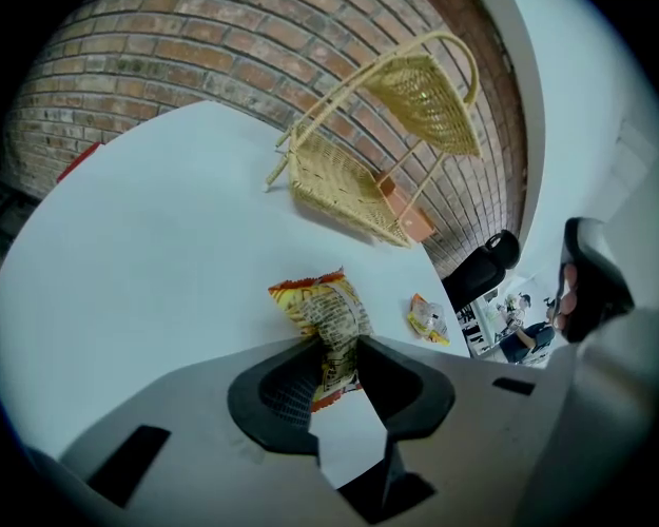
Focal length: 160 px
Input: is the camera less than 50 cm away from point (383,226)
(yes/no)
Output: Yes
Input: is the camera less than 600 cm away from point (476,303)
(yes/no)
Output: Yes
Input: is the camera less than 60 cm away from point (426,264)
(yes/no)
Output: Yes
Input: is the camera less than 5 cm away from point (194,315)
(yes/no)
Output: No
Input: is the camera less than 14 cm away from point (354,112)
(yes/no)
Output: No
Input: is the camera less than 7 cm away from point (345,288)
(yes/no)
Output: No
